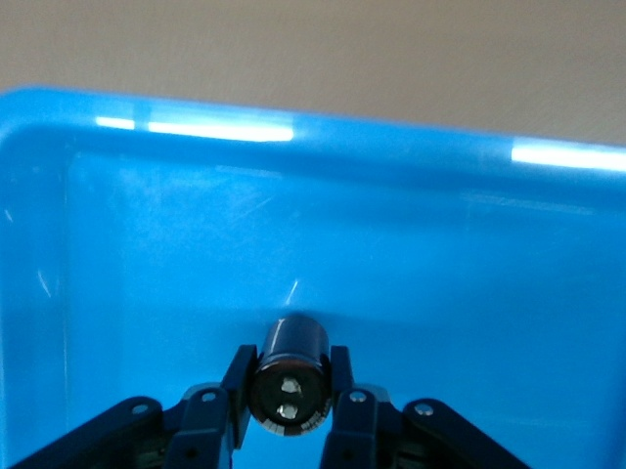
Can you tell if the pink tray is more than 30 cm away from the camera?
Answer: I can't spot any pink tray.
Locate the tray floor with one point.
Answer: (440, 294)
